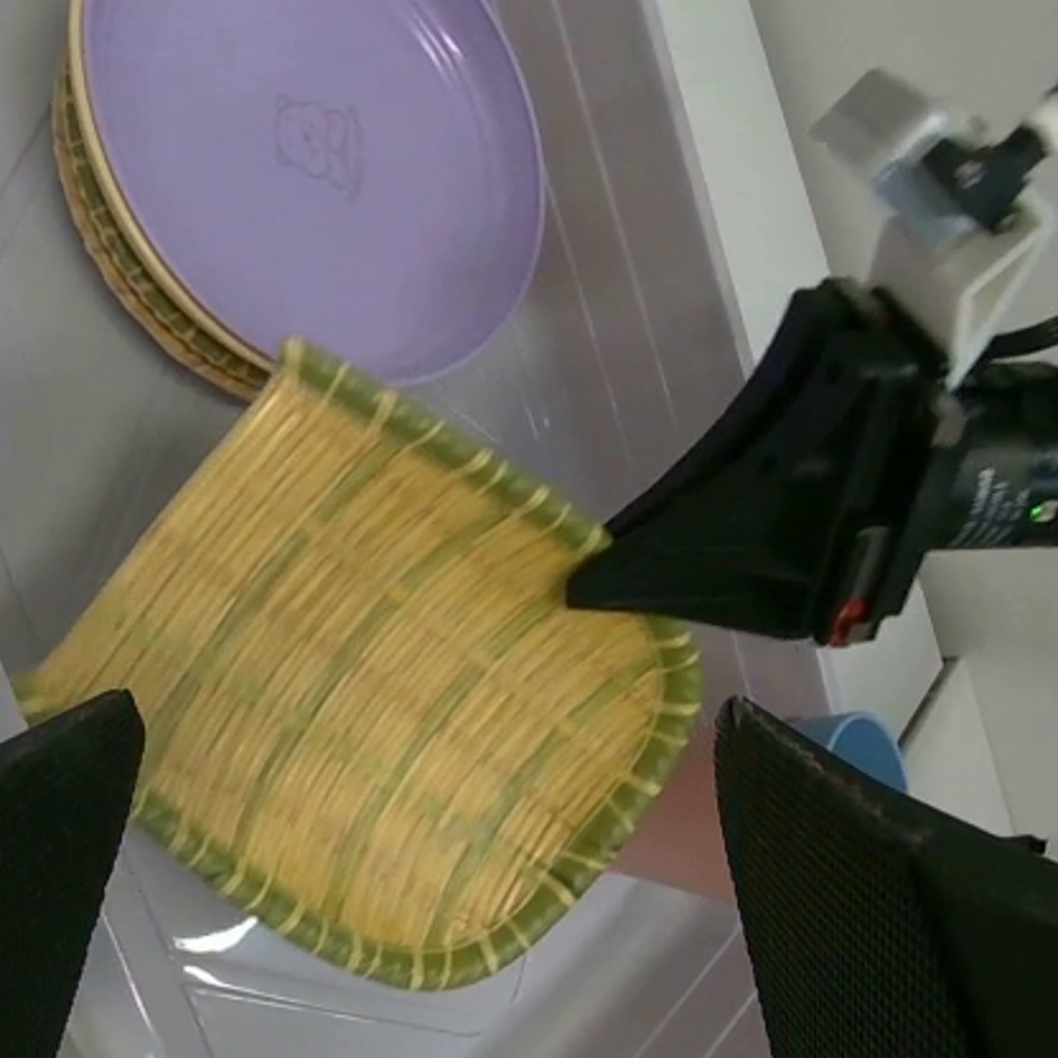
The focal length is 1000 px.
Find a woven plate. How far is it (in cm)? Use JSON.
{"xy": [405, 754], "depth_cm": 34.5}
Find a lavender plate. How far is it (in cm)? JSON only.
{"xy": [321, 143], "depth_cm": 38.8}
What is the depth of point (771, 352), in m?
0.31
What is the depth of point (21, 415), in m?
0.34
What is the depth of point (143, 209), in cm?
33.1
